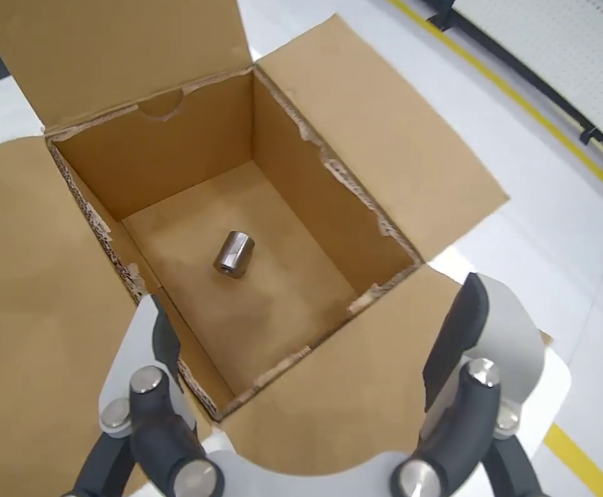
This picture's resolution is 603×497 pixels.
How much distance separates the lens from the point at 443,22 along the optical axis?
1926 mm

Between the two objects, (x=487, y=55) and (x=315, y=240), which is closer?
(x=315, y=240)

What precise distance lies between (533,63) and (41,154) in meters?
2.437

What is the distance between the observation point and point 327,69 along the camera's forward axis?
351 millimetres

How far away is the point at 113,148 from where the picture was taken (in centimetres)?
33.4

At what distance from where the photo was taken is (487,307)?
0.079 meters

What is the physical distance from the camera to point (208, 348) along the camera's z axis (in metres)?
0.367

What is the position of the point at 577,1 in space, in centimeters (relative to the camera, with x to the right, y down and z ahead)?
(144.2, -131.5, 138.3)

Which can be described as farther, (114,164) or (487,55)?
(487,55)

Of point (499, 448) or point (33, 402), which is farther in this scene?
point (33, 402)

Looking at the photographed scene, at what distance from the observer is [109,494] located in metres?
0.071

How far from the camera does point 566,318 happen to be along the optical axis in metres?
1.201

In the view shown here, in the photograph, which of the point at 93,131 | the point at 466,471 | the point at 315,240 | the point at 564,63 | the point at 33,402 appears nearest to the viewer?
the point at 466,471

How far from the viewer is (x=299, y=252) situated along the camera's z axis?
0.436 m

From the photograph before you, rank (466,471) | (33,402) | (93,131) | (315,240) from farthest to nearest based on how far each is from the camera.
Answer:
1. (315,240)
2. (93,131)
3. (33,402)
4. (466,471)

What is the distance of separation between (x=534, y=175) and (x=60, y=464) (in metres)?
2.036

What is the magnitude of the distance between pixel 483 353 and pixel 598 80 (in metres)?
2.399

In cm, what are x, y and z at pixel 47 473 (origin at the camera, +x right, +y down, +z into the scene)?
(-15.0, 13.2, 16.7)

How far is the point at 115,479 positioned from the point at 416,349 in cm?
19.6

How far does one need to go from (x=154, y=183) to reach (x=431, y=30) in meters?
2.305

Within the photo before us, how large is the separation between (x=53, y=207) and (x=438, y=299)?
0.322 metres

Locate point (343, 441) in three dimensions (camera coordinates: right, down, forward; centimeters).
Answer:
(2.6, 12.4, 18.2)

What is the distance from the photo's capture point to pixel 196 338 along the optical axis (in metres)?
0.370
